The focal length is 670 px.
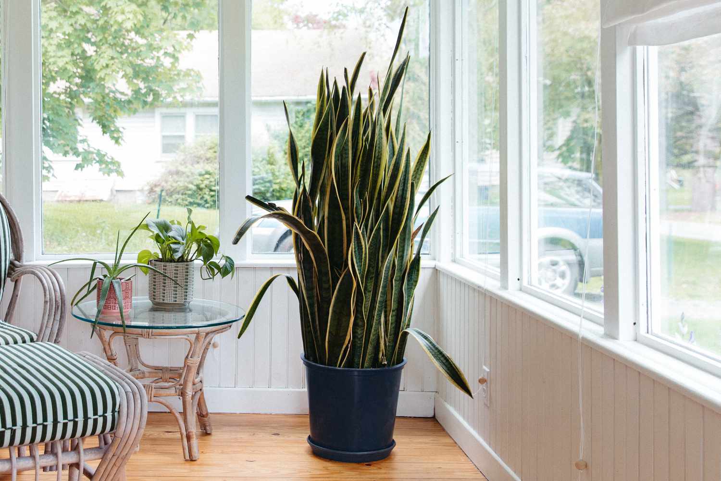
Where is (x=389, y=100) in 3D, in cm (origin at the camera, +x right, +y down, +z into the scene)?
(11, -53, 254)

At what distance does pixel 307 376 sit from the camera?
2.70 metres

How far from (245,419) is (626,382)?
2.04 meters

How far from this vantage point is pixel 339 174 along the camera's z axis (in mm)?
2516

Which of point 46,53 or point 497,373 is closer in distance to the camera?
point 497,373

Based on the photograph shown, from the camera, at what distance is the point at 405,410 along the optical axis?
10.7ft

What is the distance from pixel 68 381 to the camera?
5.84 ft

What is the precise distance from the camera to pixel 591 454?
67.1 inches

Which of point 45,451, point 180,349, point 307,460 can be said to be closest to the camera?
point 45,451

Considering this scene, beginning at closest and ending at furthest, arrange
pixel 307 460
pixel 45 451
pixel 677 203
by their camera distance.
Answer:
pixel 677 203 → pixel 45 451 → pixel 307 460

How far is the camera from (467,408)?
277cm

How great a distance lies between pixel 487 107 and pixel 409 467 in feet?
4.78

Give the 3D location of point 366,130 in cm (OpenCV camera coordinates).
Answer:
(2, -42, 256)

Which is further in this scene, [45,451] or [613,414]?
[45,451]

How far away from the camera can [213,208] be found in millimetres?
3320

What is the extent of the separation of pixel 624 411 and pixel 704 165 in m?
0.58

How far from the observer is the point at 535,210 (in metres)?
2.32

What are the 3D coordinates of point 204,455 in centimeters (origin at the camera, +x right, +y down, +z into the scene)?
(-62, 86, 268)

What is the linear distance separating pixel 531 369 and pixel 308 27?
2.07 meters

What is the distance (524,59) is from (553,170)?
471 mm

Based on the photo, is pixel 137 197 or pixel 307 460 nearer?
pixel 307 460

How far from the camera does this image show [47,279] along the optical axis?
8.45 ft

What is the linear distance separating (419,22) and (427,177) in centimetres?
77
